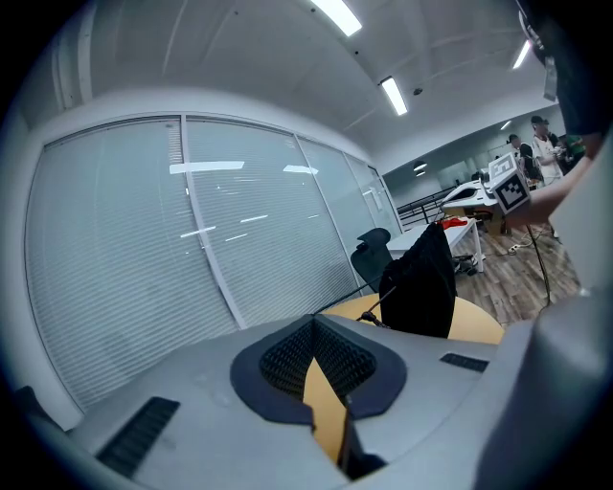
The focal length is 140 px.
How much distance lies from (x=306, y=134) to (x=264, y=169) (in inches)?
39.20

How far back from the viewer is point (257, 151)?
3.237 ft

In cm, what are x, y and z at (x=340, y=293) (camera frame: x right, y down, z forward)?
(28.5, 44.0, 123.5)

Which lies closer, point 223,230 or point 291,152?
point 223,230

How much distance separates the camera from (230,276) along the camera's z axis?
69.2cm

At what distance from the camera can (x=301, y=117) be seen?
1.612 metres

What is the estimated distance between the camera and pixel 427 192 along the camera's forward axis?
3.861 metres

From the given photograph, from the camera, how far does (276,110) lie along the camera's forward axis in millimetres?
1283

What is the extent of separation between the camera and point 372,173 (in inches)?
121.70

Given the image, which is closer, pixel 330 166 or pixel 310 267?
pixel 310 267

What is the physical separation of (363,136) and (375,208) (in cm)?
241.0

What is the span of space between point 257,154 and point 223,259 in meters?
0.833

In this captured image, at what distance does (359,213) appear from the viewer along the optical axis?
1.898m

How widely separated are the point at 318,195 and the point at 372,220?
123.0 cm

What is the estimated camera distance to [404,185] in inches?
162.41

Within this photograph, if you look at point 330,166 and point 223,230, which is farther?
point 330,166

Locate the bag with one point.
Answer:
(421, 283)

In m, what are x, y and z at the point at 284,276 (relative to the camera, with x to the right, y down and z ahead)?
(-0.151, 0.207, 0.912)
